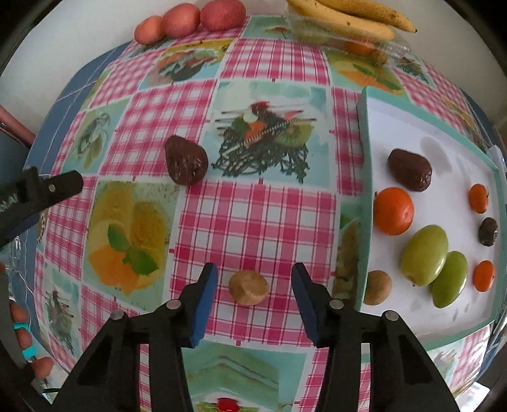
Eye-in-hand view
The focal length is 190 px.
Q: To wedge a folded napkin into the gap between the dark brown fruit at 186,160 and the biggest, which side of the dark brown fruit at 186,160 should it go against, from the camera's view: left or right?
A: Right.
Q: To avoid crossing, the arm entering from the image's right edge should take which object, the biggest or the small tan round fruit at 249,287?
A: The biggest.
